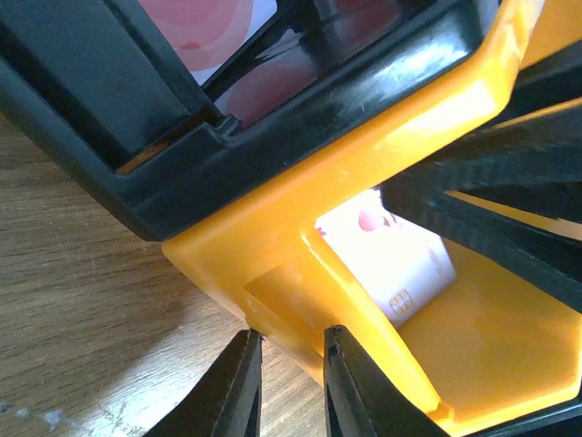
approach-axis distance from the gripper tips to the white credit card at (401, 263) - 45 millimeters
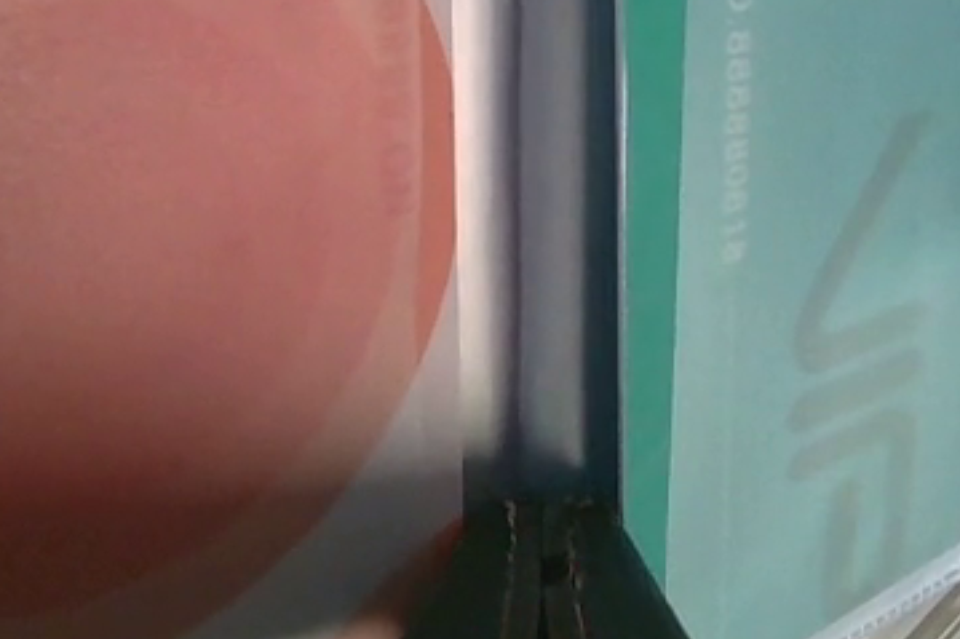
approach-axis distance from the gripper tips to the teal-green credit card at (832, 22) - 17 millimeters
